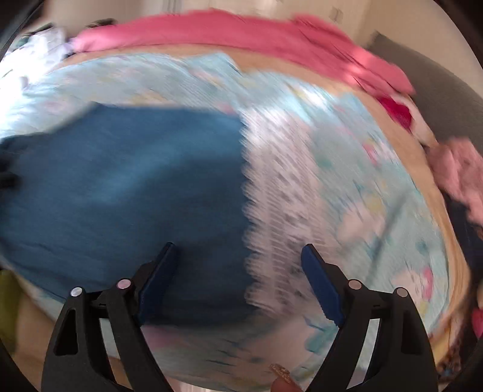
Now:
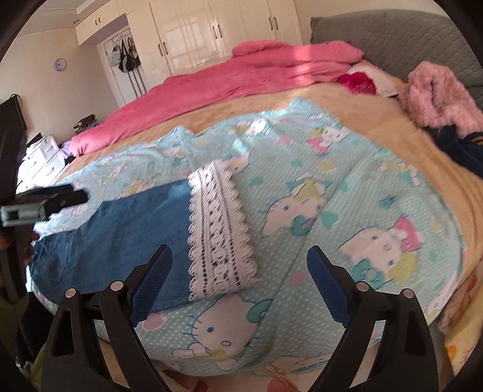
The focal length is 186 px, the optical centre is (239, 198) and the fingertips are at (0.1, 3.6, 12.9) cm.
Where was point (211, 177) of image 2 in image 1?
[283, 129]
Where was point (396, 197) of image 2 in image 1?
[427, 247]
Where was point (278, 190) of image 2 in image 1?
[349, 188]
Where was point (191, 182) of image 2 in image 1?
[244, 120]
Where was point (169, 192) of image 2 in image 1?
[207, 121]
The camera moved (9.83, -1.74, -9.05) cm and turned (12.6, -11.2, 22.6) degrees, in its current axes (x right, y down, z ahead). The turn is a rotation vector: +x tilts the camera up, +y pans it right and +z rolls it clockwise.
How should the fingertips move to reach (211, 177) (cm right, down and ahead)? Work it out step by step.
In image 1: (283, 129)
Lens distortion: small
Corrected for the turn = (283, 129) rotated by (-12.6, 11.2, -22.6) degrees = (296, 151)
Disparity in x = 296 - 211 = 85 px
Pixels from centre = 296 - 239 = 57 px
Depth = (focal length * move right - pixels from centre * move ahead) / disparity = (186 * 9.83 - 57 * (-9.05)) / 85 = (1828.38 - (-515.85)) / 85 = 2344.23 / 85 = 27.6 cm
Right of the camera = (x - centre x) * depth / focal length = (211 - 239) * 27.6 / 186 = -4.2 cm
Down from the camera = (y - centre y) * depth / focal length = (177 - 198) * 27.6 / 186 = -3.1 cm
Offset = (right, down, depth) - fingertips = (-4.2, -3.1, 27.6) - (0.1, 3.6, 12.9) = (-4.3, -6.7, 14.7) cm
Is that point where the fingertips would close? no
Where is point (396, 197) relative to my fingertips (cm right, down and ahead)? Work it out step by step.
In image 1: (427, 247)
Lens distortion: too large to triangulate
Depth ≈ 18.2 cm
Right of the camera ≈ 21.0 cm
Down from the camera ≈ 0.0 cm
Offset = (right, down, depth) - fingertips = (21.0, 0.0, 18.2) - (0.1, 3.6, 12.9) = (20.9, -3.6, 5.3) cm
Is that point where the fingertips would close? no
